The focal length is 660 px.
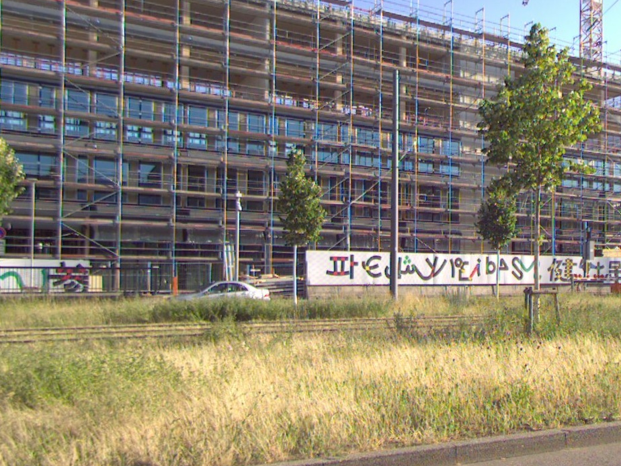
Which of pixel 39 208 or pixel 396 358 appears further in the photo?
pixel 39 208

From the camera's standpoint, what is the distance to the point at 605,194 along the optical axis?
58.8 meters

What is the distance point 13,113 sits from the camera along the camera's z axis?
4229 cm

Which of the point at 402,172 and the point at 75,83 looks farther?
the point at 402,172

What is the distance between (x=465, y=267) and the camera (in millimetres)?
45321

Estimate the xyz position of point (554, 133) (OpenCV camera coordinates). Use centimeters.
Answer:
(455, -180, 1184)

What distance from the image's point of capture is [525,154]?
1208 centimetres

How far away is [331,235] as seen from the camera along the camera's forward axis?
1932 inches

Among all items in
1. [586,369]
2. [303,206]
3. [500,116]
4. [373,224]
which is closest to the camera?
[586,369]

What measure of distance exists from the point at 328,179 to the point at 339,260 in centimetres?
755

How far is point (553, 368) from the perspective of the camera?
22.5 ft

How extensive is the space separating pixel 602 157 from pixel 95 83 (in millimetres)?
41344

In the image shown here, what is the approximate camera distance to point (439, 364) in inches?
308

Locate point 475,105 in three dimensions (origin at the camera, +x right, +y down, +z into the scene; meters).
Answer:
(3.37, -2.51, 13.26)

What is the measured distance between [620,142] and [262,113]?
3569 cm

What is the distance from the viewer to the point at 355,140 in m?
49.1

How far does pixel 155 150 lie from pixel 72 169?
4.74m

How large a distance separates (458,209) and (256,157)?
17.6 m

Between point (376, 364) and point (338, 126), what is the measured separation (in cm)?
4231

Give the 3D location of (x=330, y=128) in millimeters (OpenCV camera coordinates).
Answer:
(1635, -7480, 50092)

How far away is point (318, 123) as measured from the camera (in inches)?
1904

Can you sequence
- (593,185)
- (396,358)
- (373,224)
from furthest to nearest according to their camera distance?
(593,185) > (373,224) > (396,358)

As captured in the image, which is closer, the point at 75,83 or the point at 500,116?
the point at 500,116
